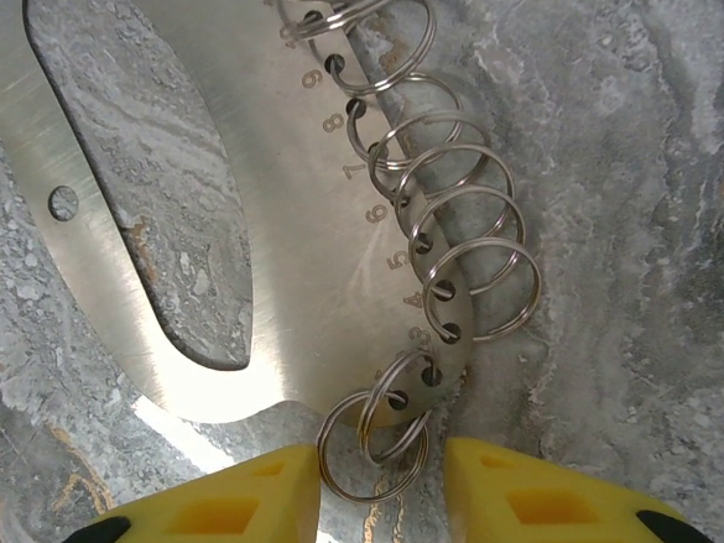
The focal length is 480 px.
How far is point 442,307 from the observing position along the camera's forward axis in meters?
0.098

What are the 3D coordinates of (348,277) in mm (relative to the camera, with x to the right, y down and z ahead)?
(-3, 1, 102)

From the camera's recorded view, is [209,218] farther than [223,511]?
Yes

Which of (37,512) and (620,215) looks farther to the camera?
(37,512)

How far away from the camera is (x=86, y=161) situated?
0.369 ft

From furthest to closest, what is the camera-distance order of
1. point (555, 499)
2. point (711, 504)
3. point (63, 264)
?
point (63, 264) → point (711, 504) → point (555, 499)

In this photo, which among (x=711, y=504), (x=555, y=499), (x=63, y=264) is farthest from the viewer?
(x=63, y=264)

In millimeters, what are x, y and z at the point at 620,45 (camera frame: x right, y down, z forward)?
(49, -43, 91)

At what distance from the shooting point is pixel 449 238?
0.098 meters

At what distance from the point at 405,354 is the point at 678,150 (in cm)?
6.6

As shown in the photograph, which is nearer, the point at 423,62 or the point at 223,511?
the point at 223,511

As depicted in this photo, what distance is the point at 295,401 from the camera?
105mm

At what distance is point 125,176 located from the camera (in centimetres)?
11.1

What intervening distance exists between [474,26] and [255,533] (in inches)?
3.79

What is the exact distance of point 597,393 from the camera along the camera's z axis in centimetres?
9.4

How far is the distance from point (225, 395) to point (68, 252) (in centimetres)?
5.0

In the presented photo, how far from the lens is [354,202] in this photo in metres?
0.101

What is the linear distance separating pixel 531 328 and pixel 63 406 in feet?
0.359

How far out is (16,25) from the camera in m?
0.115

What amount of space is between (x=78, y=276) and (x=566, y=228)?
109 millimetres

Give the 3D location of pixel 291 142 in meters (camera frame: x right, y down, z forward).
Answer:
(-0.015, -0.027, 0.103)

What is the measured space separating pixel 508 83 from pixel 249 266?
0.065 m

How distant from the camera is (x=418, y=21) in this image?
0.098 m
